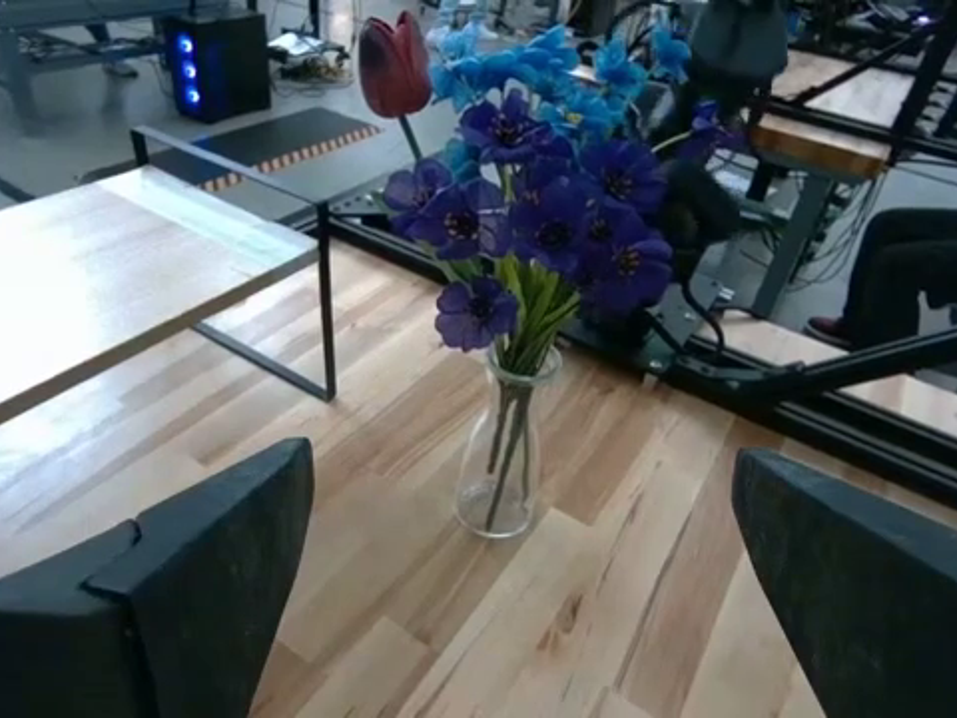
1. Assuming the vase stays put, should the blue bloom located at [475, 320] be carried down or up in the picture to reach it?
Down.
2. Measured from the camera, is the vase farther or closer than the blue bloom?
Farther.
